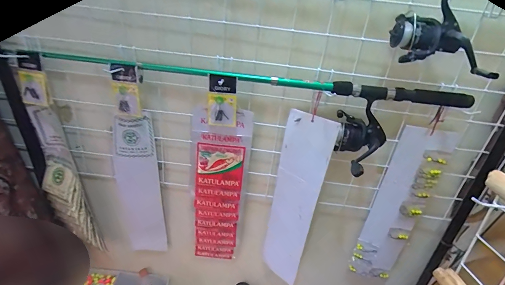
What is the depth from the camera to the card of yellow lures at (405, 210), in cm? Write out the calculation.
Edges: (437, 131), (364, 276)
Real size across the view: about 35.5 cm
Size in pixels = sqrt((437 - 364)^2 + (276 - 131)^2) = 162 px
Focal length: about 280 px
Depth = focal length * real size / size in pixels = 280 * 35.5 / 162 = 61.4 cm
